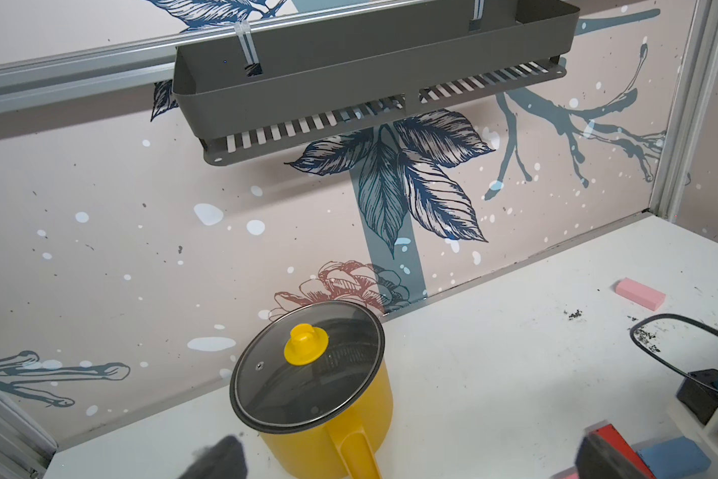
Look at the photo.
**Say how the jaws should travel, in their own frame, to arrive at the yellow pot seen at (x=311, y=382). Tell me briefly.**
Move 0.099 m left, 0.177 m down and 0.194 m forward.

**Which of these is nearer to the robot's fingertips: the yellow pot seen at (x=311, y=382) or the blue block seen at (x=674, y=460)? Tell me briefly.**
Pretty sure it's the yellow pot.

